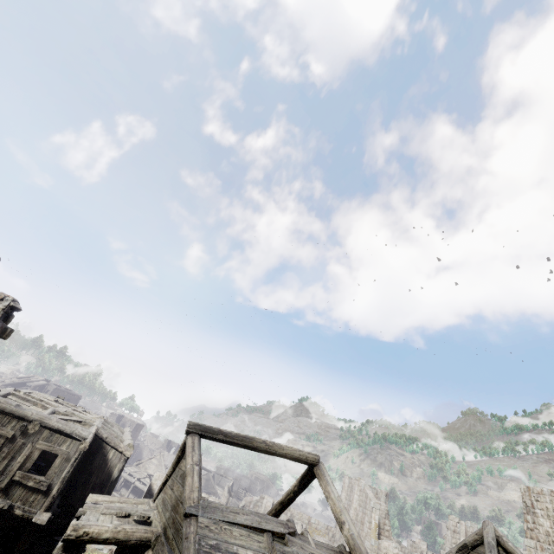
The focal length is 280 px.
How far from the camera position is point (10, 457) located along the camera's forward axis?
11.6 meters

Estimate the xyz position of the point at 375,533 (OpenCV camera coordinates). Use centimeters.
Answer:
(981, 2564, 2767)

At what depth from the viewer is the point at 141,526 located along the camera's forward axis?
8.05 meters

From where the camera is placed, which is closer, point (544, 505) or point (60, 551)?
point (60, 551)

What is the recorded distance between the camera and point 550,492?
17328mm

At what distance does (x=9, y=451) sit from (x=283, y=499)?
11.7 meters

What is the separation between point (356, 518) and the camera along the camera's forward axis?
32094mm

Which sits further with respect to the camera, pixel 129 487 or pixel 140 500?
pixel 129 487

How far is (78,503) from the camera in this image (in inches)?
538

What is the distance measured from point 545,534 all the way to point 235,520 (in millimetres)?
22284

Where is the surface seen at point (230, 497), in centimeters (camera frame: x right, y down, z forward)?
(-610, 2903, 3650)

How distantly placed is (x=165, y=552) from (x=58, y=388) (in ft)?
193

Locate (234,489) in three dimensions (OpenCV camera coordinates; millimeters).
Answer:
(-10374, 51450, 67062)

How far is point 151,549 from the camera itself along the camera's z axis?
7785 mm

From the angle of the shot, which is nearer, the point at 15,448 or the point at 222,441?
the point at 222,441

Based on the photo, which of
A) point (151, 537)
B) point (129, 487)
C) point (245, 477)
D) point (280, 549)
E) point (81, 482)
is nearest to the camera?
point (280, 549)

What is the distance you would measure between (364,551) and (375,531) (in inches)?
1124

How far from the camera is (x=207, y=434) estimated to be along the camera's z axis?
375 inches

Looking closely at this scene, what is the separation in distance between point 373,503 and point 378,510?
0.74 metres

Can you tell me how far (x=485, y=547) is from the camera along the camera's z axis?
1144 centimetres

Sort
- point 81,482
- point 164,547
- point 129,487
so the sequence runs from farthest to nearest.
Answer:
1. point 129,487
2. point 81,482
3. point 164,547

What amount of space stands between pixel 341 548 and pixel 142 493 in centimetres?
4704

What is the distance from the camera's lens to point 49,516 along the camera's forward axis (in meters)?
11.3
